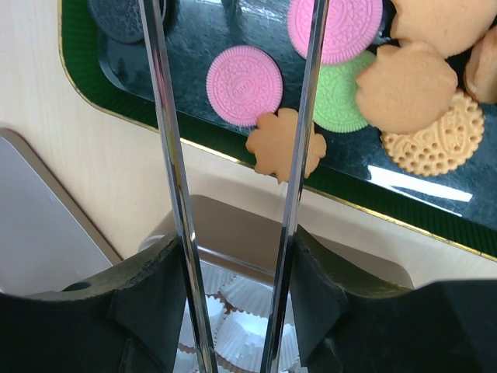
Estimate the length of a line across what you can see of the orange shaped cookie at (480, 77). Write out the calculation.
Real span ~ 2.7 cm
Edge pixels: (480, 40), (480, 102)
Apparent span = 102 - 40 = 62 px
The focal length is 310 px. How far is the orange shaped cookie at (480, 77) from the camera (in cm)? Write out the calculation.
Depth = focal length * real span / apparent span = 310 * 2.7 / 62 = 13.5 cm
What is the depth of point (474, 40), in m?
0.13
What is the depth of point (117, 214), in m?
0.25
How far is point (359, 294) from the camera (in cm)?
5.6
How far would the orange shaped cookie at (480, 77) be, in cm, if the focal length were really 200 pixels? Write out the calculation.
Depth = focal length * real span / apparent span = 200 * 2.7 / 62 = 8.7 cm
